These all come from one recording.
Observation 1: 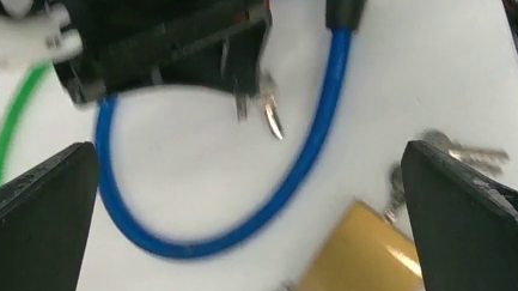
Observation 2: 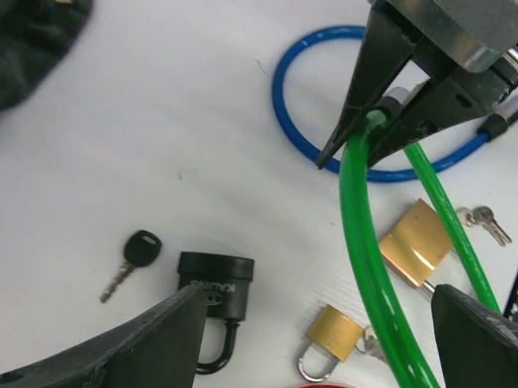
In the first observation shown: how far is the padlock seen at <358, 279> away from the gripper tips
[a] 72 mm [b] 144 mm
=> b
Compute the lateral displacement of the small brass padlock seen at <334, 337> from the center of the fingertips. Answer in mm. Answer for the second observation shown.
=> 11 mm to the right
